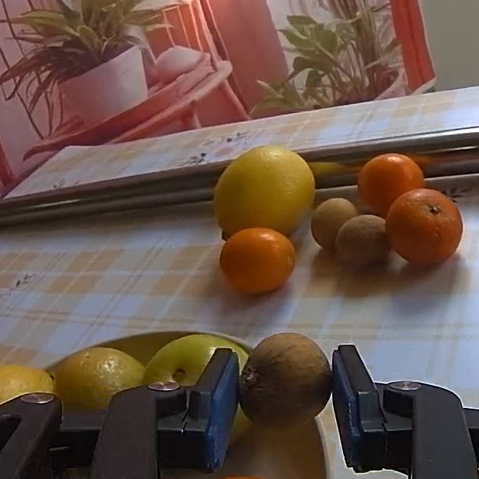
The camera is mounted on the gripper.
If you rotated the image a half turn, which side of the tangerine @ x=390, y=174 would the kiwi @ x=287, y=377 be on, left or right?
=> Right.
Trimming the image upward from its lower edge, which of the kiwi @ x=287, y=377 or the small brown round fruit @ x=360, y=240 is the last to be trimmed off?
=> The small brown round fruit.
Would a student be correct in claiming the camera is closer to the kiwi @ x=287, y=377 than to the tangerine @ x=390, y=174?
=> Yes.
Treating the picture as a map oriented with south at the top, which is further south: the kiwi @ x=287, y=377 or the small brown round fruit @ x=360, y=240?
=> The small brown round fruit.
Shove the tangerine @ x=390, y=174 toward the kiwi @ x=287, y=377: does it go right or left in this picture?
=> Left.
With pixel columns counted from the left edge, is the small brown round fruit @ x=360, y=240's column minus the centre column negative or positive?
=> Positive.
